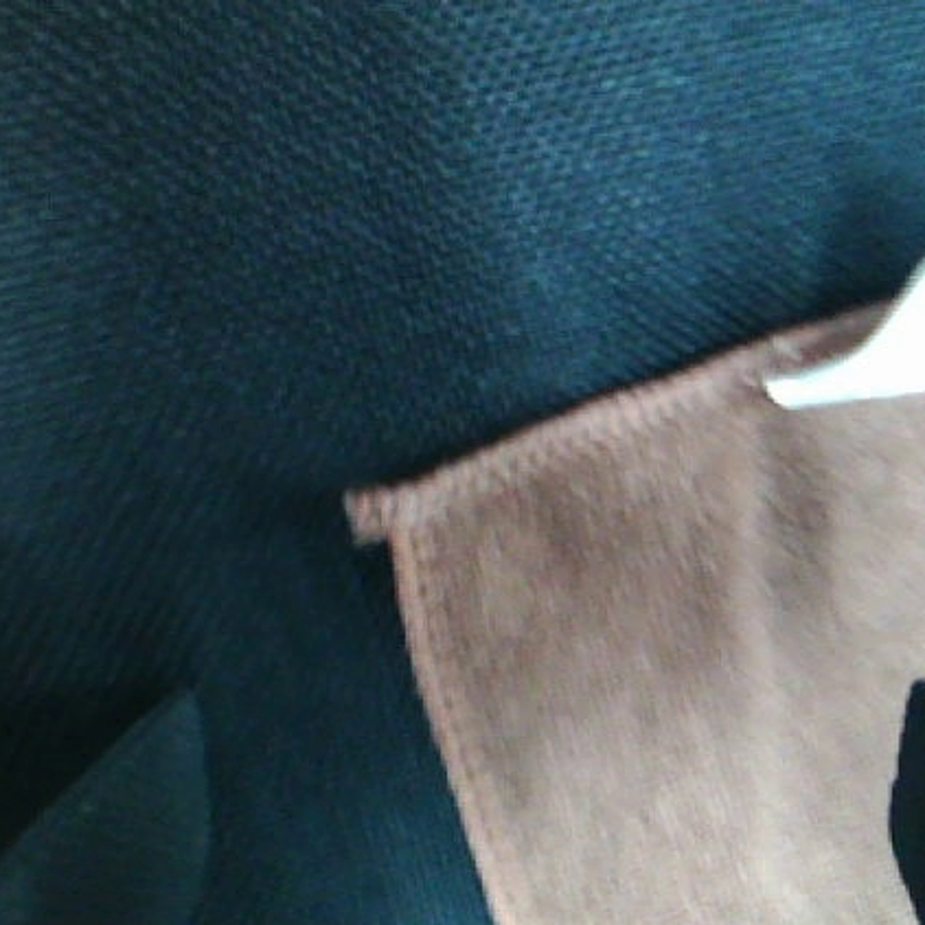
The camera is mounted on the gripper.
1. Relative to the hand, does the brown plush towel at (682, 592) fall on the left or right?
right
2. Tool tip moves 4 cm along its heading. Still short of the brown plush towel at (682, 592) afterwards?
No.
